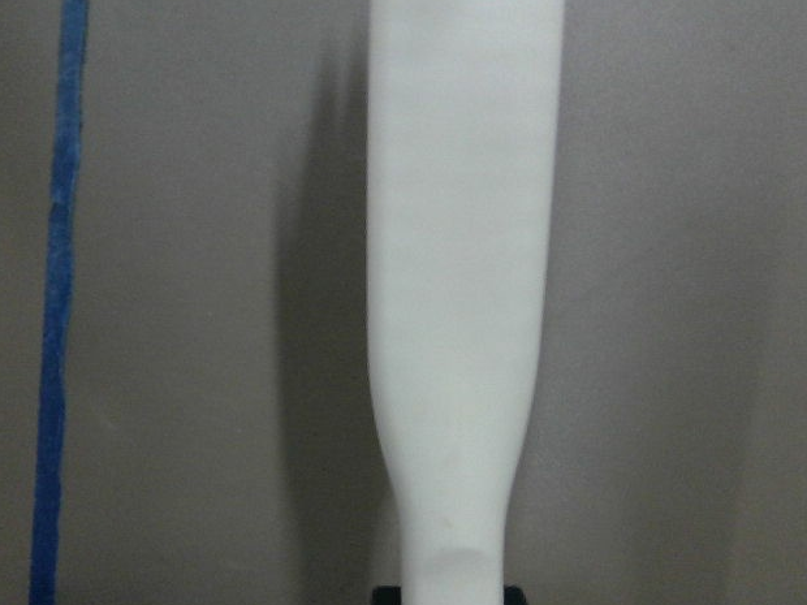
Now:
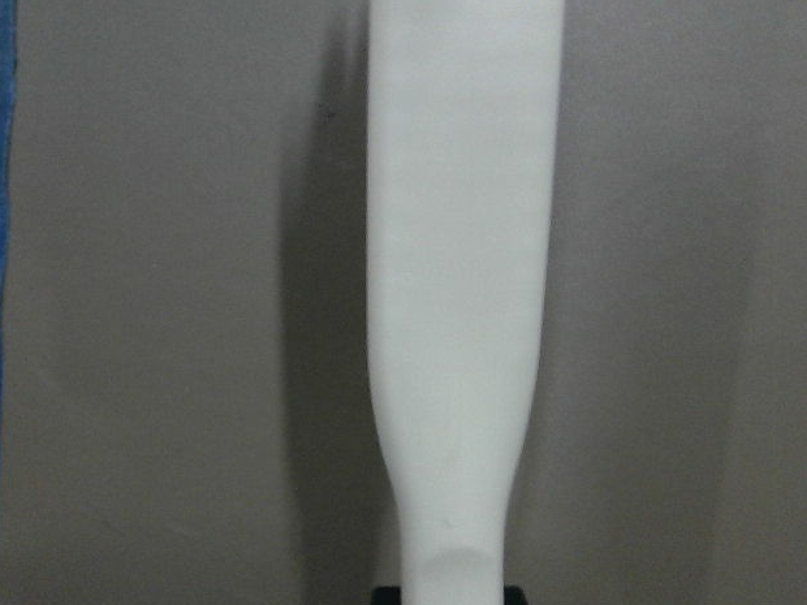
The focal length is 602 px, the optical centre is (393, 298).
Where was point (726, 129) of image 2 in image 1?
[751, 182]
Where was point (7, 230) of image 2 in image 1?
[70, 281]
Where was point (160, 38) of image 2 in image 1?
[216, 101]
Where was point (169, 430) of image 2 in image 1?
[221, 468]
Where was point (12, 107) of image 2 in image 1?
[77, 166]
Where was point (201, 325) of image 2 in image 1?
[252, 370]
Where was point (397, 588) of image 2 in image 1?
on the gripper
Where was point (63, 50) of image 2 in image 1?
[125, 112]
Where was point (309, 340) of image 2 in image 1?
[354, 383]
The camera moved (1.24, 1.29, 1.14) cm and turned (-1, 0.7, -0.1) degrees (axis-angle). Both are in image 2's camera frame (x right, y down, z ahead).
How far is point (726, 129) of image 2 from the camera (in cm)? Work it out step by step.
Same point in image 1: (751, 182)
Lens distortion: small
Without the rotation = (751, 182) rotated by (1, -0.7, 0.1) degrees = (743, 173)
Disparity in y = 173 - 129 = 44 px
Pixels from centre = 173 - 298 = -125 px
Depth = (focal length * move down - pixels from centre * move ahead) / disparity = (602 * 1.29 - (-125) * 1.14) / 44 = (776.58 - (-142.5)) / 44 = 919.08 / 44 = 20.9 cm
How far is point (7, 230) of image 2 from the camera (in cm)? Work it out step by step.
Same point in image 1: (70, 281)
Lens distortion: small
Without the rotation = (70, 281) rotated by (1, -0.7, 0.1) degrees = (60, 270)
Disparity in x = 60 - 7 = 53 px
Pixels from centre = 60 - 393 = -333 px
Depth = (focal length * move right - pixels from centre * move ahead) / disparity = (602 * 1.24 - (-333) * 1.14) / 53 = (746.48 - (-379.62)) / 53 = 1126.1 / 53 = 21.2 cm
